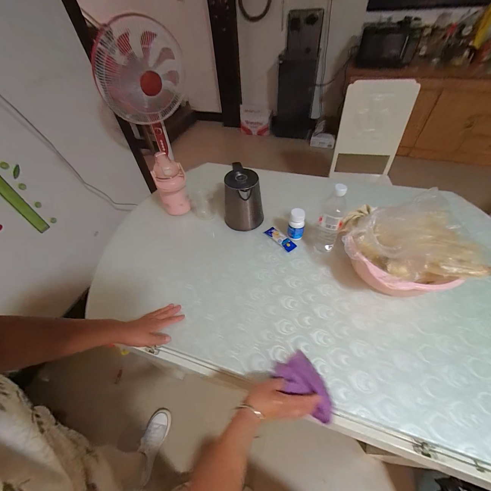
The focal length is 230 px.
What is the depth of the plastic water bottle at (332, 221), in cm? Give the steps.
Opposite edges: (343, 184), (319, 251)
Actual size ≈ 21.1 cm
Size in the image = √((343 - 319)² + (251 - 184)²) = 71 px
Depth = focal length × actual size / size in the image = 230 × 21.1 / 71 = 68.4 cm
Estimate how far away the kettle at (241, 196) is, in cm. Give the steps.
Opposite edges: (238, 161), (239, 231)
Actual size ≈ 24.4 cm
Size in the image = √((239 - 238)² + (231 - 161)²) = 70 px
Depth = focal length × actual size / size in the image = 230 × 24.4 / 70 = 80.2 cm
